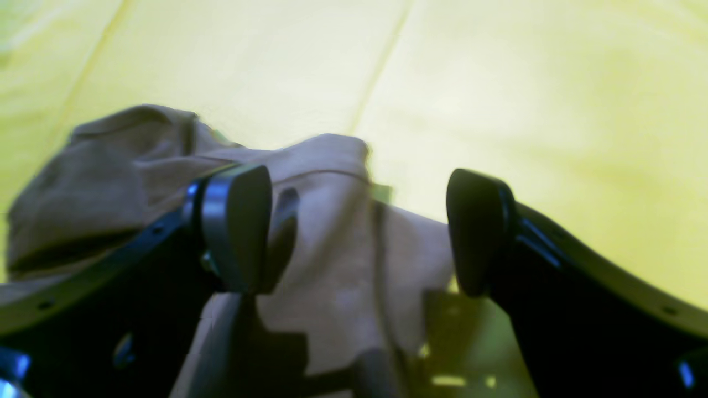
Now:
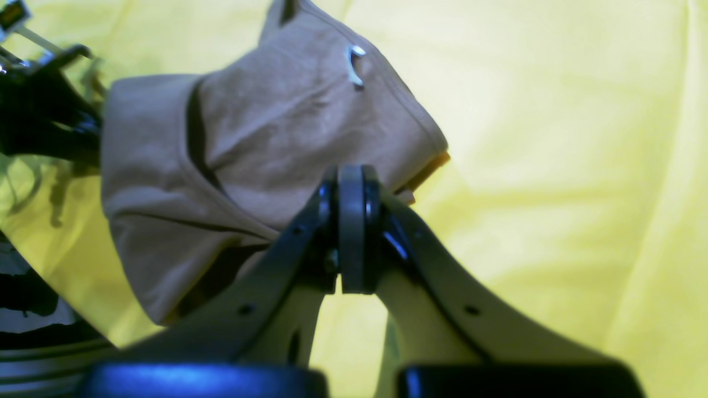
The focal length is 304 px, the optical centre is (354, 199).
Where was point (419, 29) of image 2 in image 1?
[463, 91]
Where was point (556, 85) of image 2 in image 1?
[653, 177]
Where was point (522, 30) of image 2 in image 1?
[601, 96]
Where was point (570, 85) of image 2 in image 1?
[672, 178]
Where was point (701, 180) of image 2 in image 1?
out of view
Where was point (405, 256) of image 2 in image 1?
on the gripper
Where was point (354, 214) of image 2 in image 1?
moved
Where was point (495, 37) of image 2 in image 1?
[567, 106]
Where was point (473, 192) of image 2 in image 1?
hidden
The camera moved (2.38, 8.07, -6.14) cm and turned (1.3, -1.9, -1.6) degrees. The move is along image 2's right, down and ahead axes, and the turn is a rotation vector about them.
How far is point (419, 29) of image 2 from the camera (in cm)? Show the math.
Same point in image 1: (463, 91)
Lens distortion: small
Without the rotation = (463, 91) rotated by (-1.3, 1.9, 1.6) degrees = (477, 101)
Parallax in y = 101 − 29 = 72 px
Pixels from centre = 101 − 199 = -98 px
Depth = (focal length × move down − pixels from centre × move ahead) ÷ parallax = (304 × 8.07 − (-98) × (-6.14)) ÷ 72 = (2453.28 − 601.72) ÷ 72 = 1851.56 ÷ 72 = 25.7 cm
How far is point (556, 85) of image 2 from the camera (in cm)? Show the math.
Same point in image 1: (653, 177)
Lens distortion: small
Without the rotation = (653, 177) rotated by (-1.3, 1.9, 1.6) degrees = (674, 192)
Parallax in x = 674 − 556 = 118 px
Pixels from centre = 674 − 354 = 320 px
Depth = (focal length × move right − pixels from centre × move ahead) ÷ parallax = (304 × 2.38 − 320 × (-6.14)) ÷ 118 = (723.52 − (-1964.8)) ÷ 118 = 2688.32 ÷ 118 = 22.8 cm
